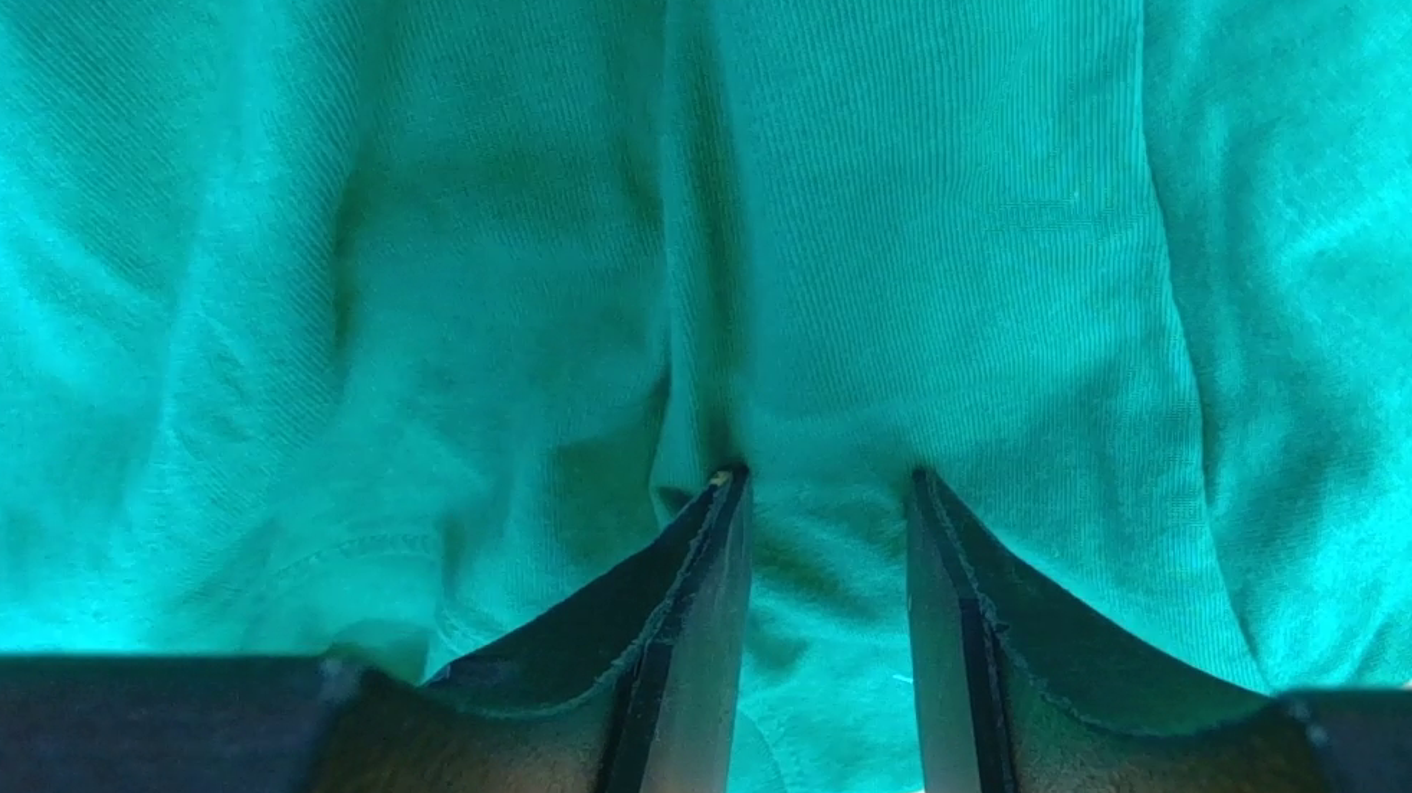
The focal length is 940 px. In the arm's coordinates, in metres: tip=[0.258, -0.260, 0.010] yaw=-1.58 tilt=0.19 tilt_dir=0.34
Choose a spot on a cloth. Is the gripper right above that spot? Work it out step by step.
Cloth: pixel (498, 184)
Spot straight below the gripper: (829, 497)
Gap right in the image ≈ -0.042 m
Gap up in the image ≈ 0.054 m
Image right, in the arm's axes = (cos(yaw), sin(yaw)) = (cos(-1.58), sin(-1.58)) = (-0.009, -1.000)
Image up, in the arm's axes = (-sin(yaw), cos(yaw)) = (1.000, -0.009)
Move = gap right · image right + gap up · image up = -0.042 · (-0.009, -1.000) + 0.054 · (1.000, -0.009) = (0.054, 0.042) m
New position = tip + move = (0.258, -0.260) + (0.054, 0.042) = (0.312, -0.218) m
Distance to move = √(0.054² + 0.042²) = 0.068 m
Lined up (within 0.02 m)? 0.068 ≥ 0.02, so no
